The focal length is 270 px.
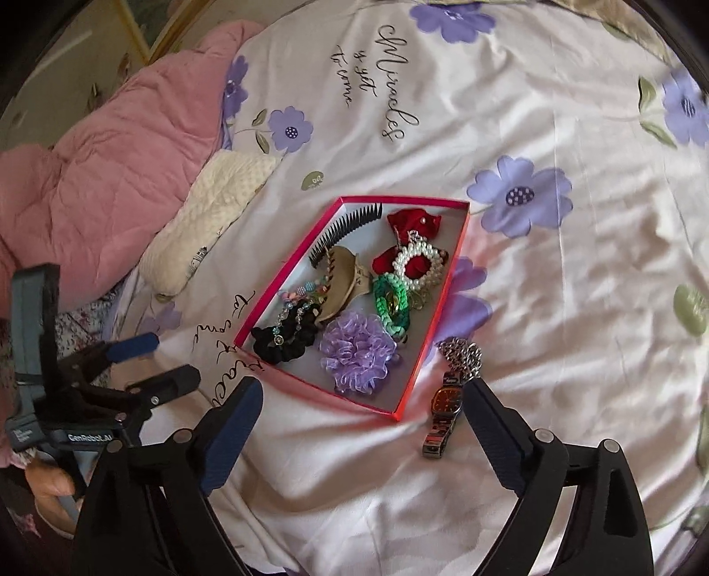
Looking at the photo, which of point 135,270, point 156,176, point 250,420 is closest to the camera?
point 250,420

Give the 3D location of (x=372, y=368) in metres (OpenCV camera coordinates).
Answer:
(0.011, 0.057, 0.235)

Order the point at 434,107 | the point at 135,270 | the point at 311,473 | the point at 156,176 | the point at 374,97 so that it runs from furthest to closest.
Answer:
the point at 135,270 → the point at 156,176 → the point at 374,97 → the point at 434,107 → the point at 311,473

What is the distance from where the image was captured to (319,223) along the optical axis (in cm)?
40.1

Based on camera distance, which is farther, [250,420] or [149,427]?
[149,427]

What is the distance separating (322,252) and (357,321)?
0.509ft

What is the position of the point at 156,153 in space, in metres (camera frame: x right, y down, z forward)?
(-0.506, -0.375, 0.459)

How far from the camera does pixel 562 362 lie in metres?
0.187

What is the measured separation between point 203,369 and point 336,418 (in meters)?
0.188

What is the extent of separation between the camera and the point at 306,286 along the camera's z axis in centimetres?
34.7

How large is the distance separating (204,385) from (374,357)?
0.211 meters

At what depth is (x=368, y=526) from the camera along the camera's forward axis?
0.490ft

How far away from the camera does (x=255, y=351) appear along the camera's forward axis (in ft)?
0.952

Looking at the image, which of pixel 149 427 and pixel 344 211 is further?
pixel 344 211

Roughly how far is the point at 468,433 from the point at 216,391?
25.8cm

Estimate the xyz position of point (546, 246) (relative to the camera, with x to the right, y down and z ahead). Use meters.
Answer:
(0.227, -0.070, 0.271)

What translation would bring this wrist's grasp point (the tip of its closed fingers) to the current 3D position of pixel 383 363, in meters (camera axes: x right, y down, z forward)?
(0.020, 0.016, 0.106)

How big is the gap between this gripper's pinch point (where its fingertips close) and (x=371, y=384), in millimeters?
116

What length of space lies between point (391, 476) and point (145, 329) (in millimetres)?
550

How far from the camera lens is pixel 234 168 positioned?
608mm

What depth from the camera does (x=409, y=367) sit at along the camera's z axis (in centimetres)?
24.1

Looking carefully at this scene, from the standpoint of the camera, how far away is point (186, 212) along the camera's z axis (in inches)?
23.13

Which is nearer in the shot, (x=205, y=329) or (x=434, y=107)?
(x=205, y=329)

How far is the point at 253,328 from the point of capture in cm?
30.1

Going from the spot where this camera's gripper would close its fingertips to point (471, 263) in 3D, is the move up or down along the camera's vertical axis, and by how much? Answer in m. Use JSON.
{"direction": "up", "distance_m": 0.084}

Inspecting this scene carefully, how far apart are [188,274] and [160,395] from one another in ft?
1.505

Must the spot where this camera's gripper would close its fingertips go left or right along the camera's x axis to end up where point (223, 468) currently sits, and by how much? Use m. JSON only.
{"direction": "left", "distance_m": 0.046}
